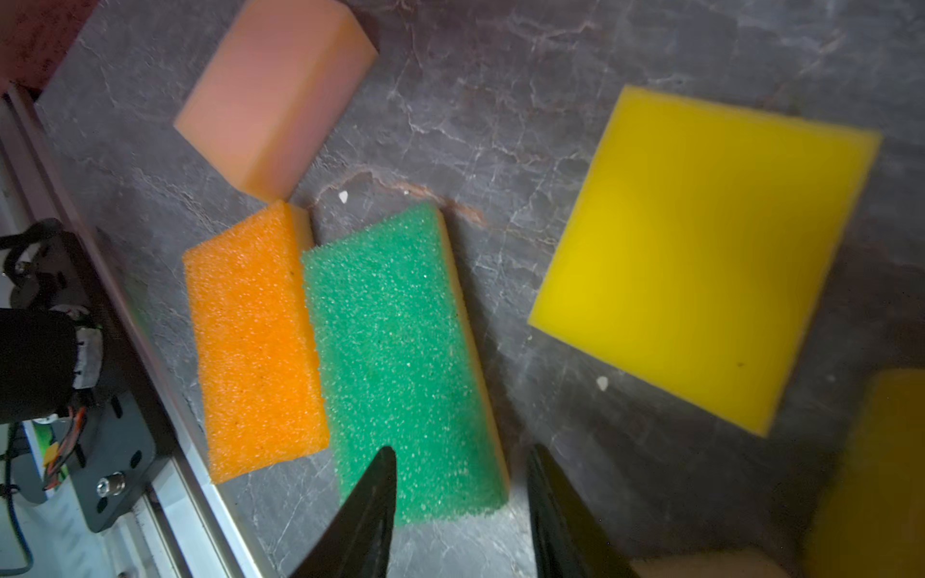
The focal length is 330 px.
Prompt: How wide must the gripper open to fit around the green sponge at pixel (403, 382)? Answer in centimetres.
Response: about 7.2 centimetres

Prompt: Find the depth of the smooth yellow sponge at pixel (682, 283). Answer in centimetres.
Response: about 10.1 centimetres

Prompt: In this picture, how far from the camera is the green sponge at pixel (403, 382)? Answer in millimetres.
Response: about 136 millimetres

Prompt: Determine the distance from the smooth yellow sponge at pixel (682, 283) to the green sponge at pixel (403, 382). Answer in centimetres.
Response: about 10.6 centimetres

